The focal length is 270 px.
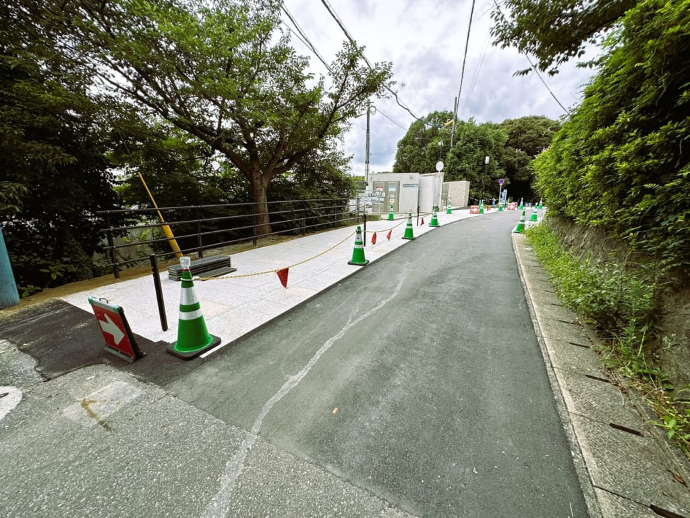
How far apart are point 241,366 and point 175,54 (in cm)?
684

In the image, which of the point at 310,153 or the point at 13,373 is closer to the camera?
the point at 13,373

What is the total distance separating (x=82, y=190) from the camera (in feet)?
16.5

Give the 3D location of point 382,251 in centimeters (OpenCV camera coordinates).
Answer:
(103, -20, 731)

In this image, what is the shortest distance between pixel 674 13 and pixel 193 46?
6.86 metres

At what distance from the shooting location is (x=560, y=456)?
63.5 inches

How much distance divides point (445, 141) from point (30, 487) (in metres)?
35.0

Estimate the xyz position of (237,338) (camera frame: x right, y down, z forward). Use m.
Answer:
(-1.18, 0.87, 2.95)

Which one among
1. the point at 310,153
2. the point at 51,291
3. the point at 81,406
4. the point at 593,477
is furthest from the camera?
the point at 310,153

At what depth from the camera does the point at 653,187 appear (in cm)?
235

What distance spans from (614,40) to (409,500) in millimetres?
4462

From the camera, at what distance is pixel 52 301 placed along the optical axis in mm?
3841

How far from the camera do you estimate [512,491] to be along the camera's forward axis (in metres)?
1.41

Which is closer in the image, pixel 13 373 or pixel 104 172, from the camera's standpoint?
pixel 13 373

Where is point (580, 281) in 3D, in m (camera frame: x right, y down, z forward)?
(3.11, 0.30, 3.55)

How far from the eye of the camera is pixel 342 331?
3149 millimetres

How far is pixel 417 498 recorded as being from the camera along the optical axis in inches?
54.8

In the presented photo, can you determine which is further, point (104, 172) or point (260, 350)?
point (104, 172)

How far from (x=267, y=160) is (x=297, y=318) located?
782cm

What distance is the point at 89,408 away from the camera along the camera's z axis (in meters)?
1.97

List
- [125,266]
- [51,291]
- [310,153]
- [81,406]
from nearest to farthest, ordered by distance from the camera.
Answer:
[81,406] → [51,291] → [125,266] → [310,153]

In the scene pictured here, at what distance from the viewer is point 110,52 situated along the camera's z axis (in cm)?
520

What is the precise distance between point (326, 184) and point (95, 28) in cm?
833
